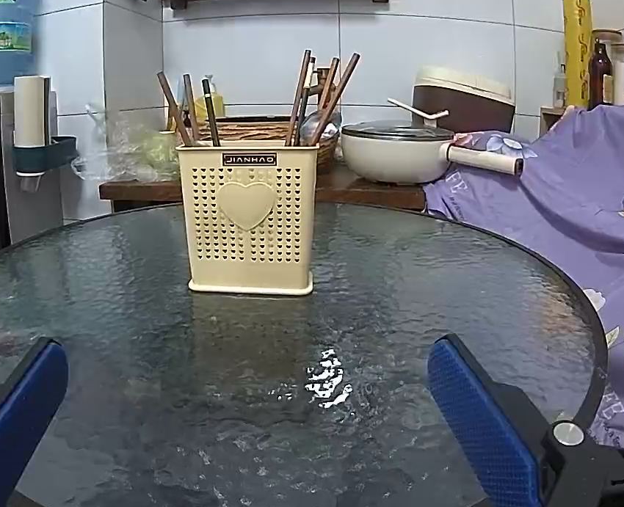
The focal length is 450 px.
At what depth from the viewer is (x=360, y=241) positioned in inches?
26.31

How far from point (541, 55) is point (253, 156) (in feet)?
4.336

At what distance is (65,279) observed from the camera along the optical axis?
1.605ft

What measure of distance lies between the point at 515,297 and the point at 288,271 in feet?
0.846

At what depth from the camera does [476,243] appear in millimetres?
657

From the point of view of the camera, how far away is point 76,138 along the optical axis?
105.9 cm

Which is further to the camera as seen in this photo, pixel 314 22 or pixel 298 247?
pixel 314 22

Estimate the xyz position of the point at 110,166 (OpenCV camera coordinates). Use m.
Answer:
(-0.507, -0.215, 1.049)

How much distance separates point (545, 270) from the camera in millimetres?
550

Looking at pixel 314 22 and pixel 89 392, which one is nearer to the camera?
pixel 89 392

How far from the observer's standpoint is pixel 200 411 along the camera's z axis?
0.967ft

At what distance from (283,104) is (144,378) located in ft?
3.995

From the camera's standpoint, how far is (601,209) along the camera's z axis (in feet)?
2.548

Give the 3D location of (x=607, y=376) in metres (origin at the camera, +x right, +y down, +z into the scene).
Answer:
(0.255, 0.110, 0.316)

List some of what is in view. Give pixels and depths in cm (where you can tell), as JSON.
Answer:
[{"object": "white pot", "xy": [393, 156], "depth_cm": 98.7}, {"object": "cream perforated utensil holder", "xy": [250, 225], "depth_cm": 45.4}, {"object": "round glass table", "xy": [467, 307]}]

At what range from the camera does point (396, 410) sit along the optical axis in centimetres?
30.3

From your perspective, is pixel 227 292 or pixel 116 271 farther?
pixel 116 271

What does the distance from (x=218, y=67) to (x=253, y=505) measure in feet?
4.575
